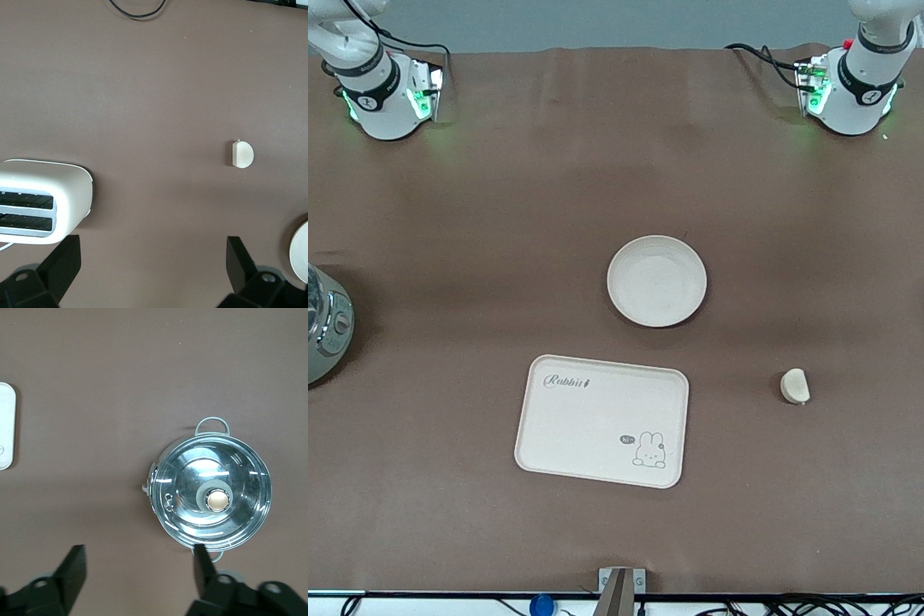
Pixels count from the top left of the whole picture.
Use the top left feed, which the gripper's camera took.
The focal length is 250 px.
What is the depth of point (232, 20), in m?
0.58
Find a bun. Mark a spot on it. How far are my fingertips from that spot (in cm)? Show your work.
Where the fingertips would meet: pixel (153, 250), depth ≈ 16.4 cm
Bun: pixel (242, 154), depth ≈ 57.4 cm
Forward = object depth - fingertip depth = 57.4 - 16.4 = 41.0 cm
Right of the fingertips ≈ 18.0 cm
Down from the fingertips ≈ -6.8 cm
Straight-line distance = √(forward² + right² + down²) = √(41.0² + 18.0² + (-6.8)²) = 45.3 cm
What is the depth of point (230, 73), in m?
0.59
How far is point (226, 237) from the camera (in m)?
0.64
